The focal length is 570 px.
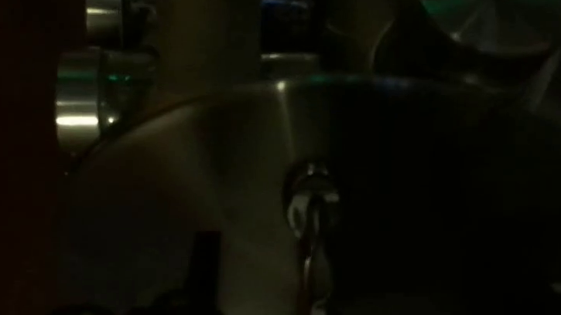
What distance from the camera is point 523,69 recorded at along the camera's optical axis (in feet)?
0.510

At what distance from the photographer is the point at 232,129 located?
0.485 feet

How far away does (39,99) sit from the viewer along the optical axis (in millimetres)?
324

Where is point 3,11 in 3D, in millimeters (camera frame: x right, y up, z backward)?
(-166, 87, -336)

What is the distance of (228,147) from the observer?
0.490 feet

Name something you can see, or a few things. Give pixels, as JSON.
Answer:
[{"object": "round top plate", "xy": [248, 231]}, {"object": "ring handle", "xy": [308, 250]}]

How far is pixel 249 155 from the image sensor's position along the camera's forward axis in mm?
150

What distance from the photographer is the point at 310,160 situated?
151 mm

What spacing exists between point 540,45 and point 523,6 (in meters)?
0.014

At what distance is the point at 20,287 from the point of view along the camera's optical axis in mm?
266

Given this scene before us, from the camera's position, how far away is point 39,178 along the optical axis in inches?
11.73

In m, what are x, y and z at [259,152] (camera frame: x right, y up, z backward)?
(-0.006, 0.001, -0.150)
